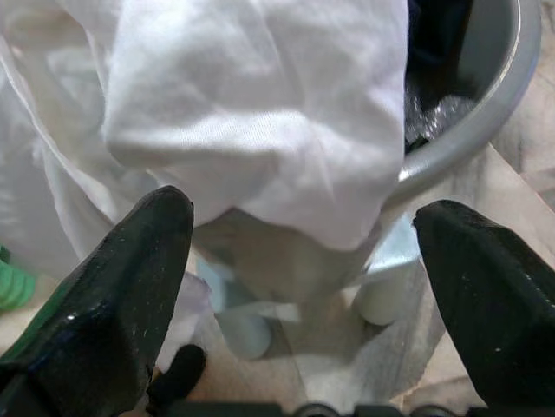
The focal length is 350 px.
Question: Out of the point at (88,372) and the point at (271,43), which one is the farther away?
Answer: The point at (271,43)

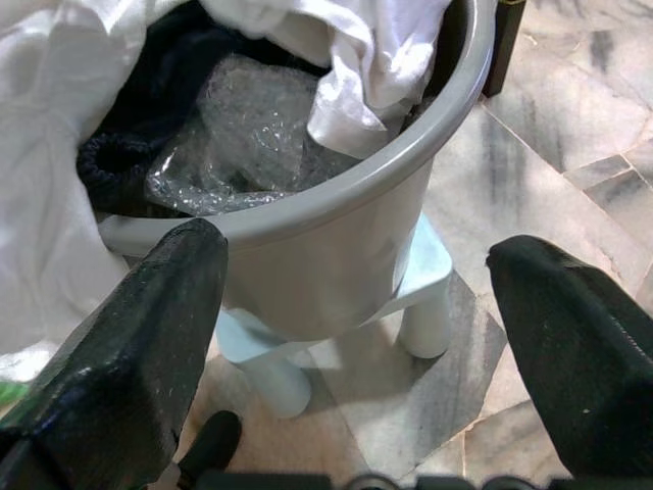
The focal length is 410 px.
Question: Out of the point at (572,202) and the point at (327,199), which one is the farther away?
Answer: The point at (572,202)

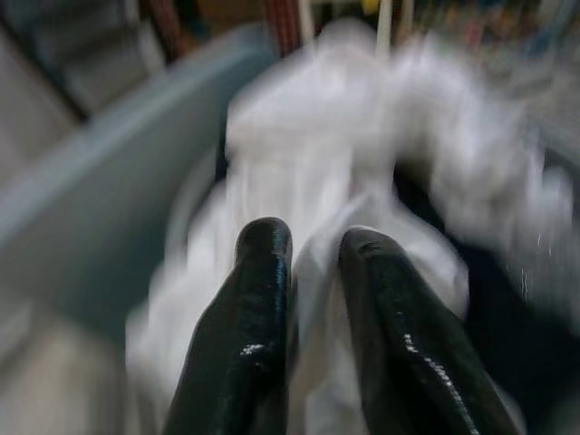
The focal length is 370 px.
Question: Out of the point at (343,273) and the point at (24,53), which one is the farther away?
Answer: The point at (24,53)

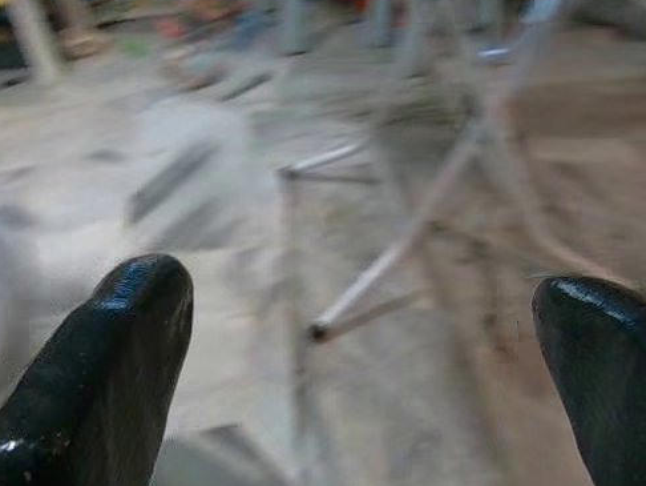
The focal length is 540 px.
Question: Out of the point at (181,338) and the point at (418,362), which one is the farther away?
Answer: The point at (418,362)

